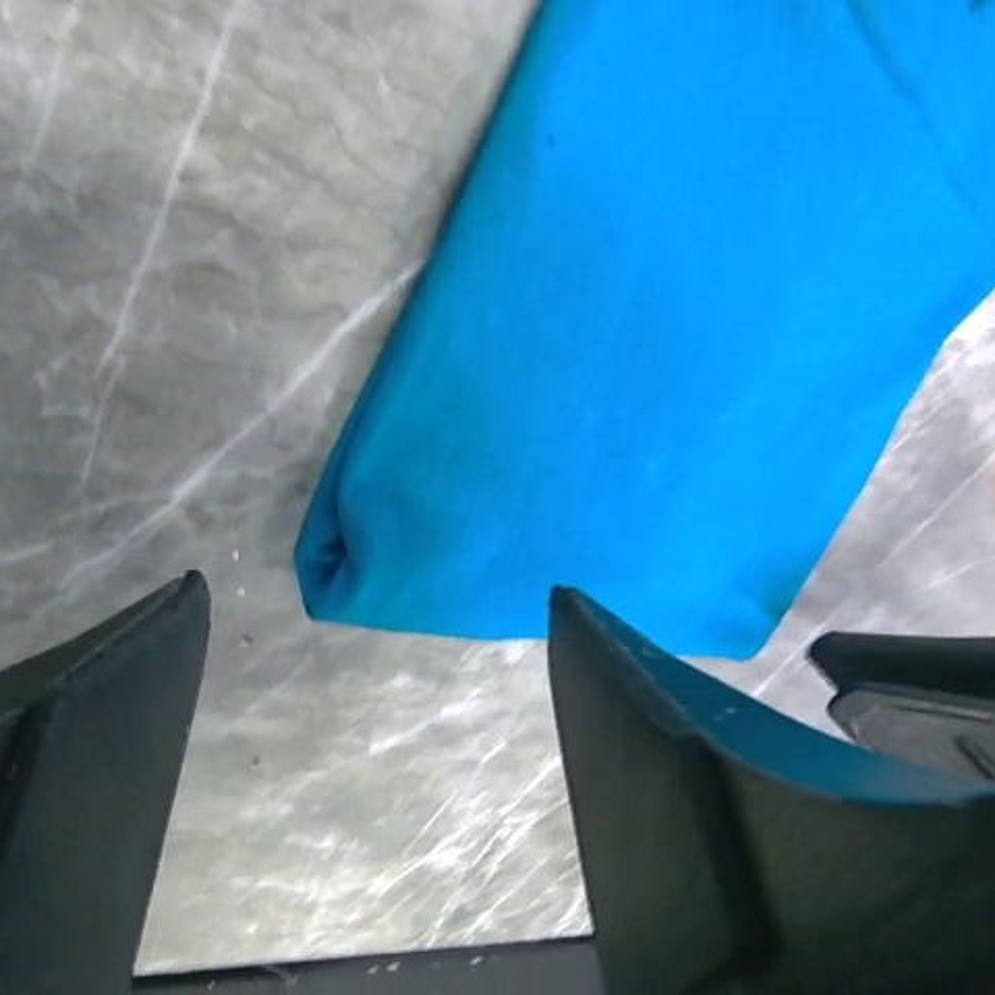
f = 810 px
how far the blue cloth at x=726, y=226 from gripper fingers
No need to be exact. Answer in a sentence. It measures 143 millimetres.
